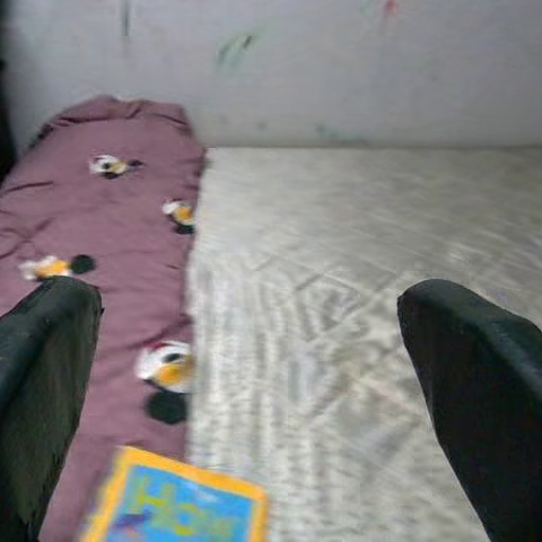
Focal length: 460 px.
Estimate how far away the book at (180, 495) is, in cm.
45.7
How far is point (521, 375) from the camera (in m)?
0.066
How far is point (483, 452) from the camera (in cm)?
7.5
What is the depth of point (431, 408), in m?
0.093
